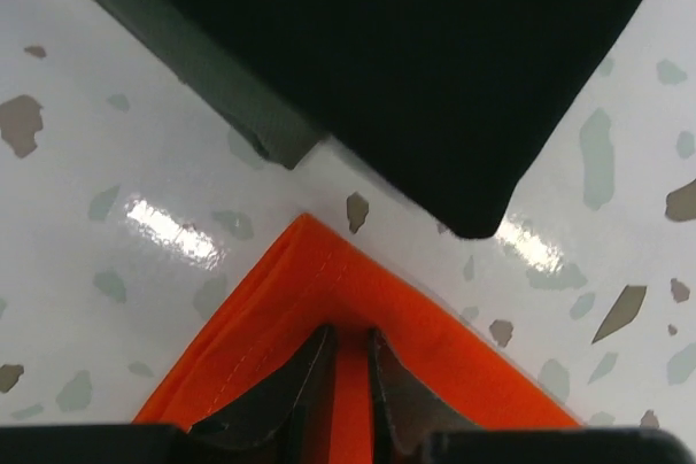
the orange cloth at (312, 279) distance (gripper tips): 2 cm
